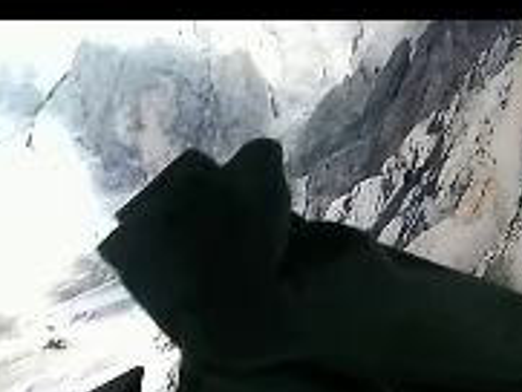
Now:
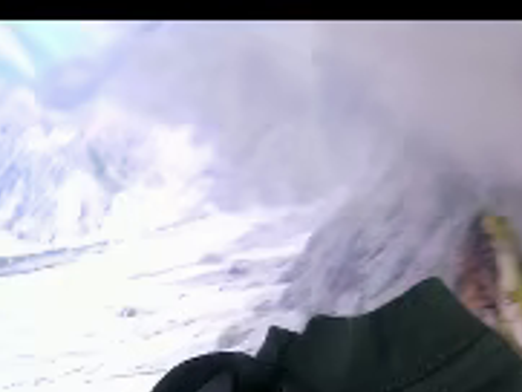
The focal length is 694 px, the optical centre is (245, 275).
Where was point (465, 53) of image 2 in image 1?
out of view
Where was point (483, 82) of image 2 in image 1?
out of view
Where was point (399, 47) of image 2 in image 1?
out of view
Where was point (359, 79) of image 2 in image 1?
out of view
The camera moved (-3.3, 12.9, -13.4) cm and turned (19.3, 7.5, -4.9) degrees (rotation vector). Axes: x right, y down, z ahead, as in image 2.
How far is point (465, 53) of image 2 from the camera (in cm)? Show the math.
In image 1: out of view, so can't triangulate
Estimated depth ~ 67.8 cm
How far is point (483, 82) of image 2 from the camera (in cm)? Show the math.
In image 1: out of view, so can't triangulate
Estimated depth ~ 68.3 cm
